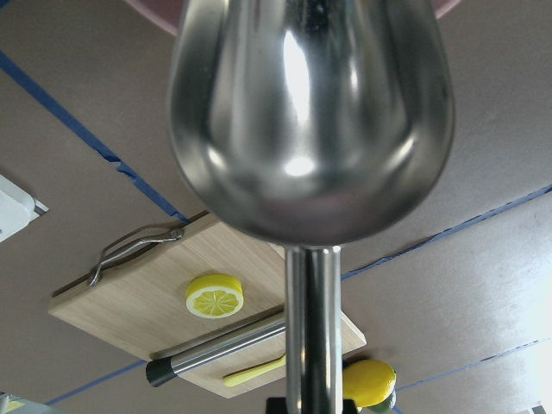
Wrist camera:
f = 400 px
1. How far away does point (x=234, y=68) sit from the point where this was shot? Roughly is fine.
The depth is 85 mm.
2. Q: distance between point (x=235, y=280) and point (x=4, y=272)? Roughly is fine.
224 mm
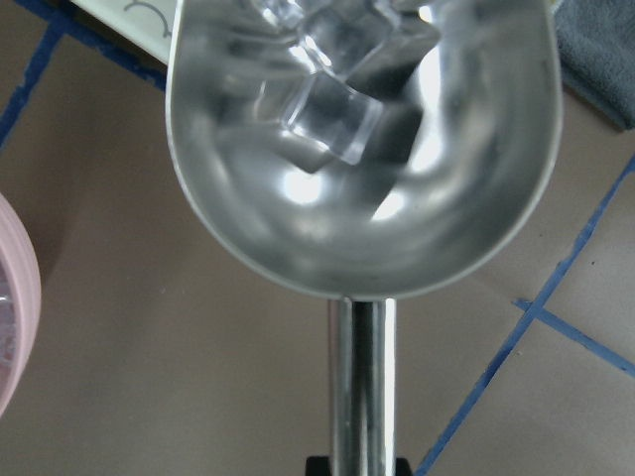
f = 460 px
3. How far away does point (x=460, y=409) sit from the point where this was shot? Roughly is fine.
The depth is 381 mm.
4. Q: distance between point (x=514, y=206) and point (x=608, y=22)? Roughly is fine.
285 mm
